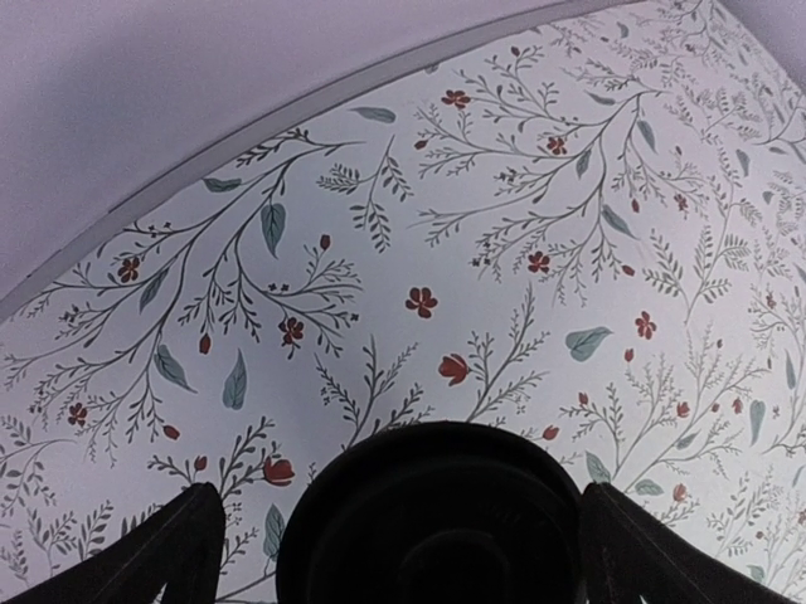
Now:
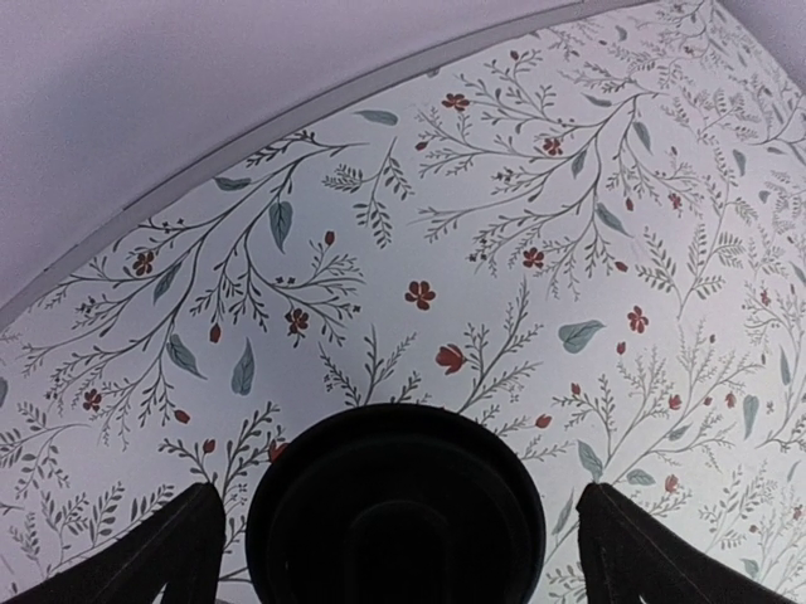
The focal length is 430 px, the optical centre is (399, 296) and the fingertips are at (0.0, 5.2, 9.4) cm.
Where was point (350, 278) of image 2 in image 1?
[347, 285]
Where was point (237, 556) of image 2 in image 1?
[232, 578]
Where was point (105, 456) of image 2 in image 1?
[92, 473]
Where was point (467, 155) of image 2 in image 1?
[469, 154]
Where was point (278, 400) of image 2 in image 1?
[273, 415]
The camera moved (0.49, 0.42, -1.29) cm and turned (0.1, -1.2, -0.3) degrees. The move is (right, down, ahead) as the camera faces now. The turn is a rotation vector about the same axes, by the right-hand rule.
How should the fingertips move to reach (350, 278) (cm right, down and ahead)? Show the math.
In image 1: (347, 285)
Lens distortion: small
With the camera's turn undone = (347, 285) rotated by (-0.1, 1.2, 0.3) degrees = (356, 286)
Shift in y = 286 - 278 = 8 px, too small to triangulate
Depth ≈ 24.3 cm
Right of the camera = (x - centre x) × depth / focal length = (350 - 399) × 24.3 / 430 = -2.8 cm
Down from the camera = (y - centre y) × depth / focal length = (278 - 296) × 24.3 / 430 = -1.0 cm
Offset = (right, down, depth) - fingertips = (-2.8, -1.0, 24.3) - (0.0, 5.2, 9.4) = (-2.8, -6.2, 14.9) cm
If I closed now, would that point be between the fingertips? no
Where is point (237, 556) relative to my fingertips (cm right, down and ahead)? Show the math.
In image 1: (232, 578)
Lens distortion: too large to triangulate
Depth ≈ 19.6 cm
Right of the camera ≈ -8.9 cm
Down from the camera ≈ 14.4 cm
Offset = (right, down, depth) - fingertips = (-8.9, 14.4, 19.6) - (0.0, 5.2, 9.4) = (-8.9, 9.2, 10.2) cm
If I closed now, would that point be between the fingertips? no
